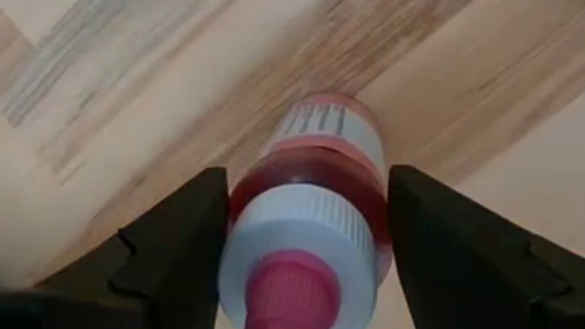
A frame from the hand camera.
The side-to-side move that centers the gripper on the white collar near (299, 223) is 0.4 centimetres left.
Measured from the fingertips, the red food coloring bottle near (304, 186) is 1.2 centimetres away.
